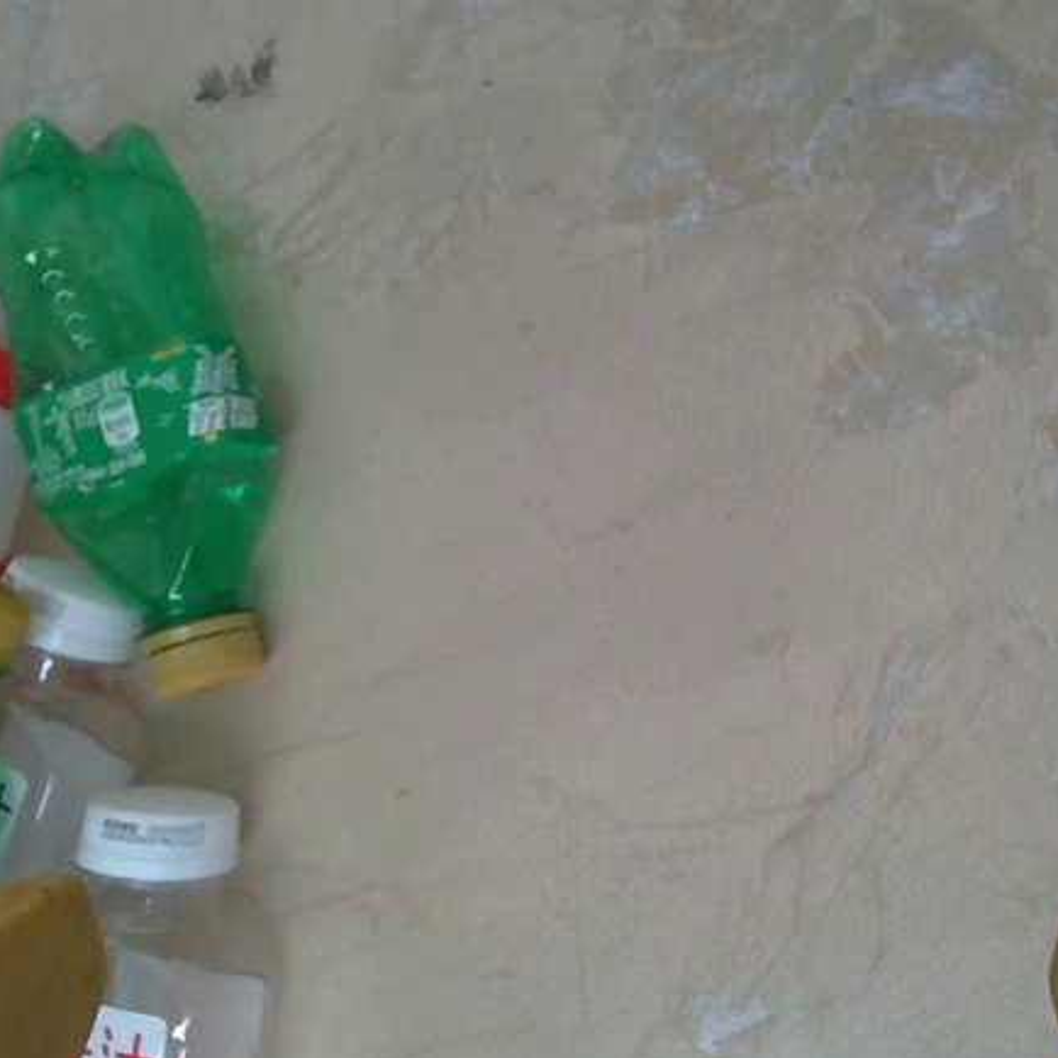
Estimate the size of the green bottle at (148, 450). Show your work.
Real size: about 15.6 cm
Opposite edges: (48, 123), (220, 682)
Size in pixels = sqrt((220 - 48)^2 + (682 - 123)^2) = 585 px
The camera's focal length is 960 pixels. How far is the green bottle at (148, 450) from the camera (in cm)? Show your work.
Distance = focal length * real size / size in pixels = 960 * 15.6 / 585 = 25.6 cm
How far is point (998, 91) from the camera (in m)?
0.235
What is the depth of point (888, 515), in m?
0.235
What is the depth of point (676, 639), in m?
0.248
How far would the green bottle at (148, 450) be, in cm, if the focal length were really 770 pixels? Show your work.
Distance = focal length * real size / size in pixels = 770 * 15.6 / 585 = 20.5 cm
